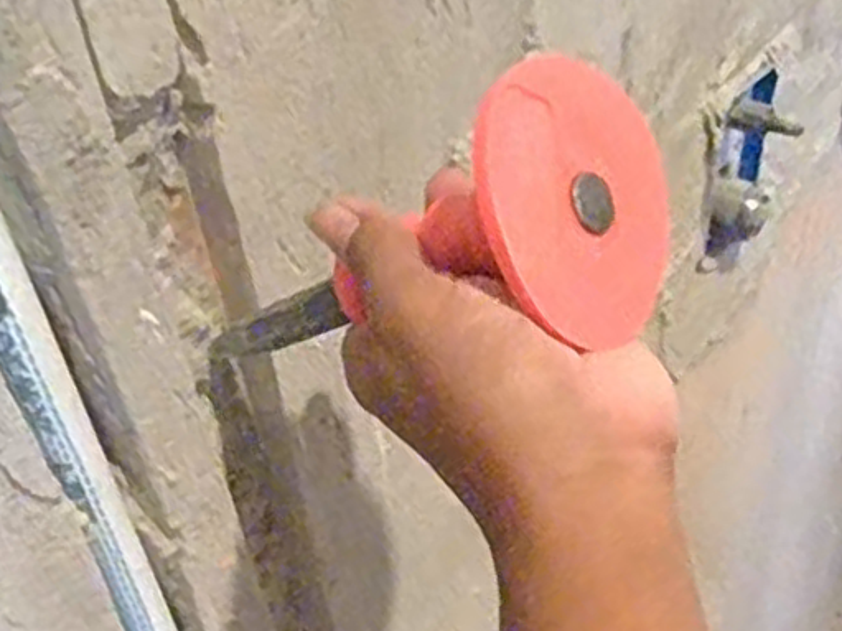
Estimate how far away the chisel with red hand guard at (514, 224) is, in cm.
32.3
